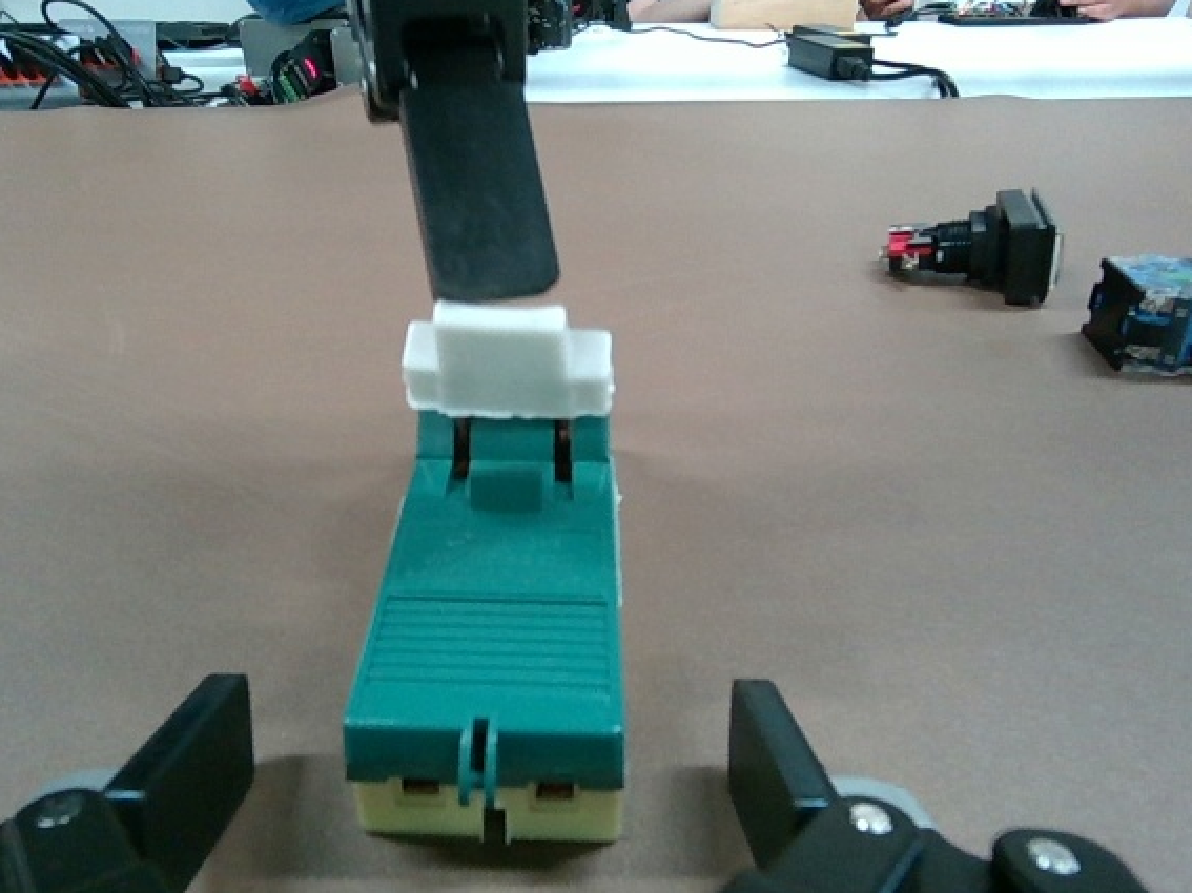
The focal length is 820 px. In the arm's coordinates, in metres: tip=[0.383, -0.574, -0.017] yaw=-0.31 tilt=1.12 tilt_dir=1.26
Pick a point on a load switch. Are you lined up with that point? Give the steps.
Load switch: pixel (488, 622)
Spot straight below the gripper: (489, 726)
Gap right in the image ~ 0.001 m
Gap up in the image ~ -0.007 m (measured in the arm's xy plane; from this camera angle, the point appears above the landing spot)
Image right, in the arm's axes = (cos(yaw), sin(yaw)) = (cos(-0.31), sin(-0.31)) = (0.952, -0.305)
Image up, in the arm's axes = (-sin(yaw), cos(yaw)) = (0.305, 0.952)
Move = gap right * image right + gap up * image up = 0.001 * (0.952, -0.305) + (-0.007) * (0.305, 0.952) = (-0.001, -0.007) m
Target = tip + move = (0.383, -0.574) + (-0.001, -0.007) = (0.382, -0.581) m
Length of the move = sqrt((-0.001)**2 + (-0.007)**2) = 0.007 m
Lined up (within 0.02 m)? 0.007 < 0.02, so yes
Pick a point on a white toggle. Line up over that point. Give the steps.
White toggle: pixel (507, 366)
Spot straight below the gripper: (489, 726)
Gap right in the image ~ 0.005 m
Gap up in the image ~ 0.030 m
Image right, in the arm's axes = (cos(yaw), sin(yaw)) = (cos(-0.31), sin(-0.31)) = (0.952, -0.305)
Image up, in the arm's axes = (-sin(yaw), cos(yaw)) = (0.305, 0.952)
Move = gap right * image right + gap up * image up = 0.005 * (0.952, -0.305) + 0.030 * (0.305, 0.952) = (0.014, 0.027) m
Target = tip + move = (0.383, -0.574) + (0.014, 0.027) = (0.397, -0.547) m
Length of the move = sqrt(0.014**2 + 0.027**2) = 0.030 m
Already lined up (within 0.02 m)? 0.030 >= 0.02, so no
